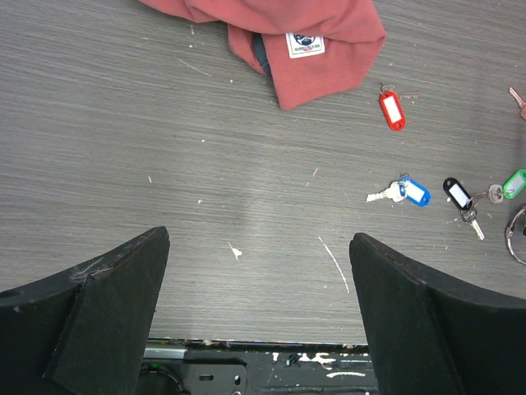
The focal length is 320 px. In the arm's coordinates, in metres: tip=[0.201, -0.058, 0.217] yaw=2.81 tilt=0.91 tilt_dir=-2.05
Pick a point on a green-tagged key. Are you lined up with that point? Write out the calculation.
Green-tagged key: at (512, 185)
Spot straight below the gripper: (225, 216)
Offset right in the image ≈ 0.377 m
Offset up in the image ≈ 0.040 m
Image right, in the arm's axes = (cos(yaw), sin(yaw)) = (cos(2.81), sin(2.81)) = (-0.946, 0.326)
Image up, in the arm's axes = (-sin(yaw), cos(yaw)) = (-0.326, -0.946)
Move = offset right × image right + offset up × image up = 0.377 × (-0.946, 0.326) + 0.040 × (-0.326, -0.946) = (-0.370, 0.085) m
New position = tip + move = (0.201, -0.058) + (-0.370, 0.085) = (-0.169, 0.027) m
Length of the move = √((-0.370)² + 0.085²) = 0.380 m
Lined up (within 0.02 m)? 0.380 ≥ 0.02, so no
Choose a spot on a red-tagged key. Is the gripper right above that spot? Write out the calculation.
Red-tagged key: at (389, 103)
Spot straight below the gripper: (225, 216)
Offset right in the image ≈ 0.193 m
Offset up in the image ≈ 0.135 m
Image right, in the arm's axes = (cos(yaw), sin(yaw)) = (cos(2.81), sin(2.81)) = (-0.946, 0.326)
Image up, in the arm's axes = (-sin(yaw), cos(yaw)) = (-0.326, -0.946)
Move = offset right × image right + offset up × image up = 0.193 × (-0.946, 0.326) + 0.135 × (-0.326, -0.946) = (-0.227, -0.065) m
New position = tip + move = (0.201, -0.058) + (-0.227, -0.065) = (-0.026, -0.123) m
Length of the move = √((-0.227)² + (-0.065)²) = 0.236 m
Lined up (within 0.02 m)? 0.236 ≥ 0.02, so no
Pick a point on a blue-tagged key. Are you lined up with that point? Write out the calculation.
Blue-tagged key: at (417, 193)
Spot straight below the gripper: (225, 216)
Offset right in the image ≈ 0.234 m
Offset up in the image ≈ 0.028 m
Image right, in the arm's axes = (cos(yaw), sin(yaw)) = (cos(2.81), sin(2.81)) = (-0.946, 0.326)
Image up, in the arm's axes = (-sin(yaw), cos(yaw)) = (-0.326, -0.946)
Move = offset right × image right + offset up × image up = 0.234 × (-0.946, 0.326) + 0.028 × (-0.326, -0.946) = (-0.230, 0.050) m
New position = tip + move = (0.201, -0.058) + (-0.230, 0.050) = (-0.029, -0.008) m
Length of the move = √((-0.230)² + 0.050²) = 0.235 m
Lined up (within 0.02 m)? 0.235 ≥ 0.02, so no
